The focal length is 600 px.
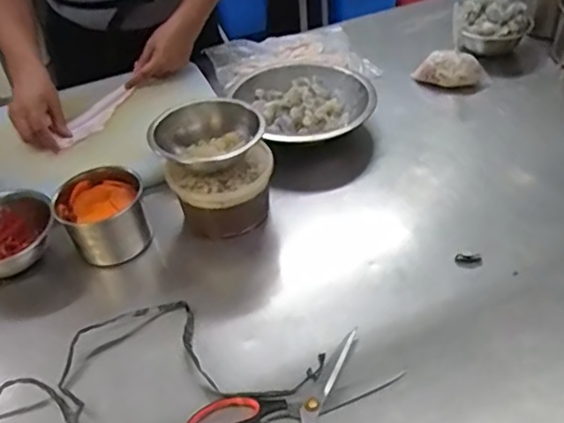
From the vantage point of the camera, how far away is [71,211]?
82.9cm

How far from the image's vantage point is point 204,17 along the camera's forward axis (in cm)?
120.9

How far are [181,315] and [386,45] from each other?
802 mm

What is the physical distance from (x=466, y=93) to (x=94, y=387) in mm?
850

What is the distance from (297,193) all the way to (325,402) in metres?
0.357

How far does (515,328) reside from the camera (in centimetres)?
70.5

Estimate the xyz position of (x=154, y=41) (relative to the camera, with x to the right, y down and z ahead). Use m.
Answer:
(-0.241, -0.322, 1.152)

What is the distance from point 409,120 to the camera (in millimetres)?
1087

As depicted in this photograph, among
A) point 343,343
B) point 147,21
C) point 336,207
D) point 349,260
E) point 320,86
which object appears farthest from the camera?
point 147,21

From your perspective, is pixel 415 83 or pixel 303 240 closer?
pixel 303 240

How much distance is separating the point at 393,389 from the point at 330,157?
426mm

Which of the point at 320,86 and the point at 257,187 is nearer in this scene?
the point at 257,187

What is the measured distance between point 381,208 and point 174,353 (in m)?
0.373

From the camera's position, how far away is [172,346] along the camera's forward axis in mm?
722

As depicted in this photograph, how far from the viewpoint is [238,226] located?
0.868 m

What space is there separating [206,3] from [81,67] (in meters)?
0.286

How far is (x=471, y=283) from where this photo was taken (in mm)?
769

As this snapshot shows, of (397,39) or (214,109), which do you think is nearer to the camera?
(214,109)

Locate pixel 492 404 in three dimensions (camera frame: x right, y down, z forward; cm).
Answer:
(22.4, 20.4, 63.2)

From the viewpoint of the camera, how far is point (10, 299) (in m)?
0.867

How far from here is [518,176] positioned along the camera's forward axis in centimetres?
99.5

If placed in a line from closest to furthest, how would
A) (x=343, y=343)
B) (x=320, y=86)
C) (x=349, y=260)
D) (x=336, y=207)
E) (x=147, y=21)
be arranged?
1. (x=343, y=343)
2. (x=349, y=260)
3. (x=336, y=207)
4. (x=320, y=86)
5. (x=147, y=21)

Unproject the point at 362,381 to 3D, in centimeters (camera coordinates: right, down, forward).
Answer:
(8.9, 18.8, 66.0)
